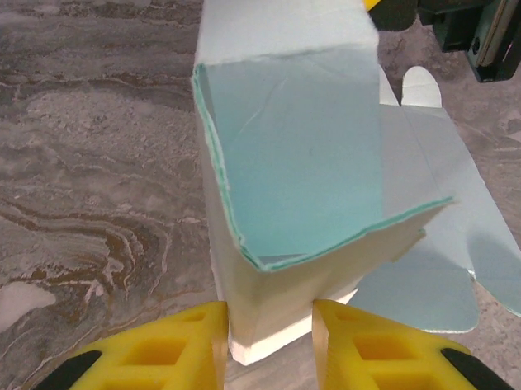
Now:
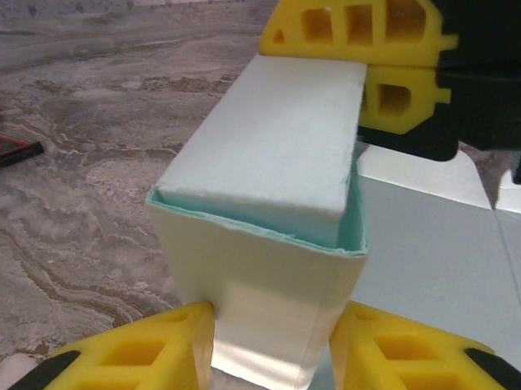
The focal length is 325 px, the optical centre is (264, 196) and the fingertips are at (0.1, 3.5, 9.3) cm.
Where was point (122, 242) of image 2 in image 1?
[92, 171]
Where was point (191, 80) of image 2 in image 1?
[117, 5]
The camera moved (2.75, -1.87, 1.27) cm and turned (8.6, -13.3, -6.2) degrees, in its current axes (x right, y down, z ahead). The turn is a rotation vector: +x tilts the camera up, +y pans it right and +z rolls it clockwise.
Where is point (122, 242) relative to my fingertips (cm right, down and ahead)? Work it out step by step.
In image 1: (92, 171)
Lens distortion: small
Without the rotation = (92, 171) rotated by (-8.6, 13.3, 6.2) degrees = (181, 207)
Parallax in x = 181 − 122 = 59 px
Pixels from centre = 181 − 264 = -83 px
Depth = (focal length × move right − pixels from centre × move ahead) / parallax = (325 × 2.75 − (-83) × 1.27) / 59 = (893.75 − (-105.41)) / 59 = 999.16 / 59 = 16.9 cm
Right of the camera = (x − centre x) × depth / focal length = (122 − 264) × 16.9 / 325 = -7.4 cm
Down from the camera = (y − centre y) × depth / focal length = (242 − 196) × 16.9 / 325 = 2.4 cm
From the fingertips = (right, down, depth) − fingertips = (-7.4, 2.4, 16.9) − (0.1, 3.5, 9.3) = (-7.5, -1.1, 7.6) cm
Between the fingers? no
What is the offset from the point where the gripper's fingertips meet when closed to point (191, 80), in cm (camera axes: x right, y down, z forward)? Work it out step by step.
In image 1: (117, 5)
Lens distortion: small
Without the rotation = (117, 5) rotated by (-8.6, 13.3, 6.2) degrees = (223, 67)
Parallax in x = 223 − 191 = 32 px
Pixels from centre = 223 − 264 = -41 px
Depth = (focal length × move right − pixels from centre × move ahead) / parallax = (325 × 2.75 − (-41) × 1.27) / 32 = (893.75 − (-52.07)) / 32 = 945.82 / 32 = 29.6 cm
Right of the camera = (x − centre x) × depth / focal length = (191 − 264) × 29.6 / 325 = -6.6 cm
Down from the camera = (y − centre y) × depth / focal length = (80 − 196) × 29.6 / 325 = -10.6 cm
From the fingertips = (right, down, depth) − fingertips = (-6.6, -10.6, 29.6) − (0.1, 3.5, 9.3) = (-6.7, -14.1, 20.3) cm
Between the fingers? no
